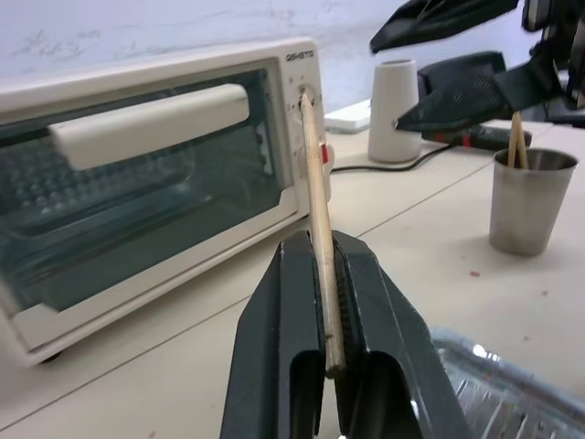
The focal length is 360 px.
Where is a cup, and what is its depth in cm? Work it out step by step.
Location: (524, 200)
Opposite edges: (517, 254), (538, 148)
Apparent size = √((538 - 517)² + (254 - 148)²) = 108 px
True size ≈ 9.6 cm
Depth = focal length × true size / apparent size = 360 × 9.6 / 108 = 32.0 cm
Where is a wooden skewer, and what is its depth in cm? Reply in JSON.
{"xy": [314, 165], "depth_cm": 11.8}
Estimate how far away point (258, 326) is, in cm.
6.6
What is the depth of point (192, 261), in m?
0.31
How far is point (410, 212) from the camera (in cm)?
41.9
